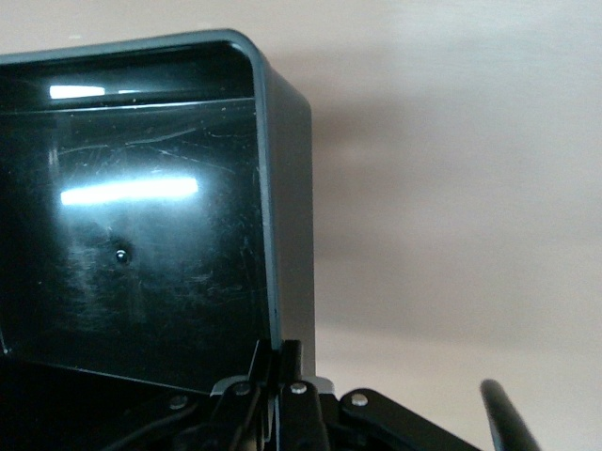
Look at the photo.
What's the front-to-back distance from the black box at (268, 188) to the point at (133, 37), relative to the camera? In meters, please. A rough figure will do. Tell me briefly.
By about 0.20 m.

distance camera the point at (267, 200)
In meters, please. A rough figure will do. Tell me briefly.
Looks like 0.12 m.

Depth reading at the point at (412, 59)? In meters, please. A rough figure will do. Tell me briefly.
About 0.26 m.

Depth comparison between the point at (465, 387) and the point at (229, 130): which is farther? Answer in a sentence.
The point at (465, 387) is more distant.

How far into the scene is the point at (296, 304), counting from the camera? In meters, please. A rough figure will do. Tell me briefly.
Roughly 0.16 m.

Distance of the point at (105, 370) from the lens? In meters, please. A rough figure will do. Tell me briefly.
Depth: 0.26 m.

Estimate, in the real 3D scene, the distance from the point at (296, 304) to the black box at (268, 188). In meters, please. A rough figure will do. Tell me briefly.
Best guess: 0.06 m.

Can you measure the point at (133, 37) to the point at (267, 200)? In meters, please. A rough figure will do. Answer in a sentence.
That's roughly 0.29 m.

